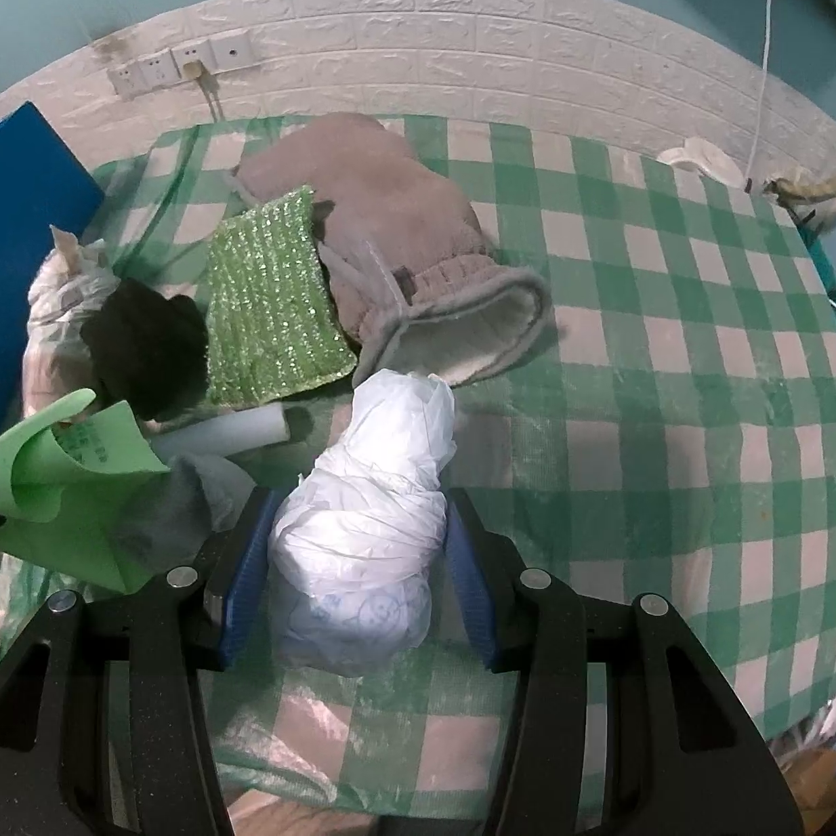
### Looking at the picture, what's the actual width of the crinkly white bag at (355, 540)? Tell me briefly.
Approximately 4.3 cm.

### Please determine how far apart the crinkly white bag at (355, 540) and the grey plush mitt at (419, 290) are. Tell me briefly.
Estimated: 9.9 cm.

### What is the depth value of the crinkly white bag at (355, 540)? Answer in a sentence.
It's about 9.6 cm away.

